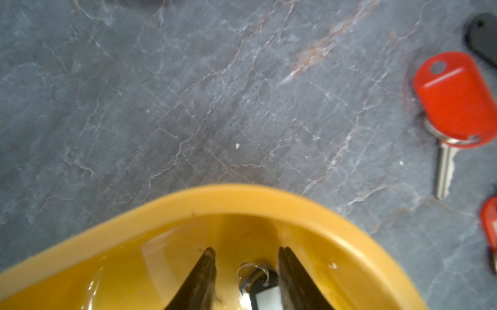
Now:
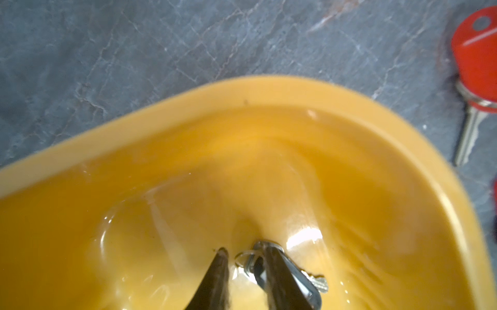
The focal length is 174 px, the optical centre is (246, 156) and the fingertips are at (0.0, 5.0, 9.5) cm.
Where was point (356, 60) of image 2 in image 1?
[327, 106]
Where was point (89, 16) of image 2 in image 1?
[77, 88]
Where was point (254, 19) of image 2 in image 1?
[228, 78]
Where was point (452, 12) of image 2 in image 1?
[411, 56]
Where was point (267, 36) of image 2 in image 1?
[241, 92]
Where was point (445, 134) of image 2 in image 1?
[422, 169]
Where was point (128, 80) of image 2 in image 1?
[113, 141]
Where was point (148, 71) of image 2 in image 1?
[132, 132]
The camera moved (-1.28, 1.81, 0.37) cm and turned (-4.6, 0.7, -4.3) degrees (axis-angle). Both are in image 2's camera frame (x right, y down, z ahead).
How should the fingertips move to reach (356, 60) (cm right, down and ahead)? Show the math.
Match in image 1: (327, 106)
Lens distortion: small
Corrected for the turn = (327, 106) rotated by (4.6, -0.7, 4.3) degrees = (331, 97)
Parallax in y = 97 - 60 = 37 px
Pixels from centre = 97 - 156 = -59 px
Depth = (focal length * move down - pixels from centre * move ahead) / parallax = (174 * 1.81 - (-59) * 0.37) / 37 = (314.94 - (-21.83)) / 37 = 336.77 / 37 = 9.1 cm
Right of the camera: about 5.8 cm
Down from the camera: about -4.7 cm
From the fingertips = (right, down, depth) - fingertips = (5.8, -4.7, 9.1) - (0.0, 5.0, 9.5) = (5.8, -9.7, -0.4) cm
Would the fingertips close on that exact spot? no
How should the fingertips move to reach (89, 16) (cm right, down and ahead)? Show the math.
Match in image 1: (77, 88)
Lens distortion: small, but non-square pixels can throw off triangulation
Estimated depth: about 9.6 cm
Right of the camera: about -8.7 cm
Down from the camera: about -7.2 cm
From the fingertips = (right, down, depth) - fingertips = (-8.7, -7.2, 9.6) - (0.0, 5.0, 9.5) = (-8.7, -12.2, 0.1) cm
Would the fingertips close on that exact spot? no
